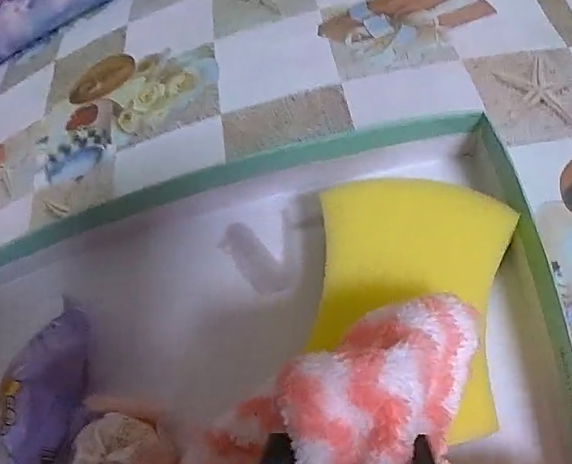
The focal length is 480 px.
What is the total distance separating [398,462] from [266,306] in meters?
0.111

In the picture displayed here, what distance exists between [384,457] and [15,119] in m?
0.346

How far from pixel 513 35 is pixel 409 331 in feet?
0.668

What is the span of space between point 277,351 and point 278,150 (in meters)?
0.083

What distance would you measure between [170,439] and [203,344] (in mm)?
43

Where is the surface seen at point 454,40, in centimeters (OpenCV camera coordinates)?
(8.8, -11.0, 23.8)

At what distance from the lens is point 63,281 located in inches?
9.22

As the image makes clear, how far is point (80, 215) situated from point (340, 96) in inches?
5.54

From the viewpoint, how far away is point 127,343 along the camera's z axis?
210 millimetres

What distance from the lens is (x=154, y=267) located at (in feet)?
0.726

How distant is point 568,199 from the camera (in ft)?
0.613

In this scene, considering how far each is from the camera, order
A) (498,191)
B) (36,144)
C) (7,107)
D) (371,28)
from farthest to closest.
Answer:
(7,107), (36,144), (371,28), (498,191)

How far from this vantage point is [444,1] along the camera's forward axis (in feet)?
0.825

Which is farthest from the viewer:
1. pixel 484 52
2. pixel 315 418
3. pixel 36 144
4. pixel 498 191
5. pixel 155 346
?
pixel 36 144

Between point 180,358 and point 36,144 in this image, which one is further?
point 36,144

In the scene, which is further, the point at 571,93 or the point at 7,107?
the point at 7,107

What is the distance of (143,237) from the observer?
0.230 meters

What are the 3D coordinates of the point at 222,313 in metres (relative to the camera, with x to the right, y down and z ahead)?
(-0.028, 0.035, 0.203)

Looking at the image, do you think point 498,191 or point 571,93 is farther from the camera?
point 571,93

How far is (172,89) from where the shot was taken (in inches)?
10.67

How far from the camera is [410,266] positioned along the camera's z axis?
0.159m

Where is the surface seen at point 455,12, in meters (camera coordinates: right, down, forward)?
(0.093, -0.133, 0.246)

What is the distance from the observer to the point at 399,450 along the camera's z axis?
0.319ft
